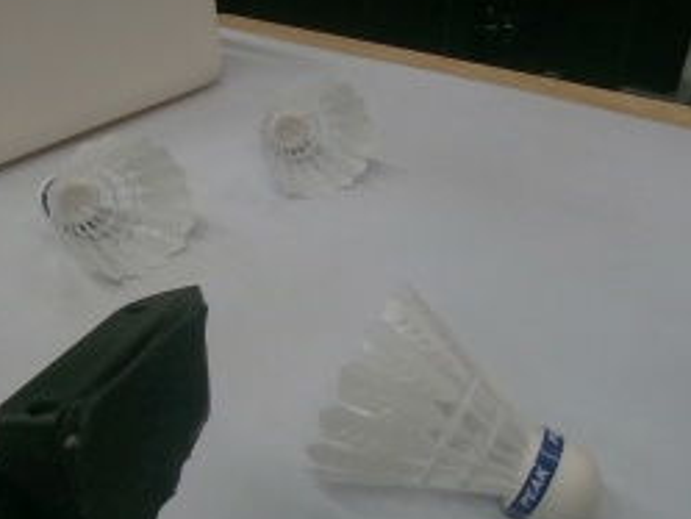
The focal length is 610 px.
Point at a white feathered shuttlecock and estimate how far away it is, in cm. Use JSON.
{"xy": [117, 198], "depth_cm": 27.9}
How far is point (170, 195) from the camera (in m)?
0.28
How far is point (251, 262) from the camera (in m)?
0.28
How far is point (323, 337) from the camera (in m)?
0.24
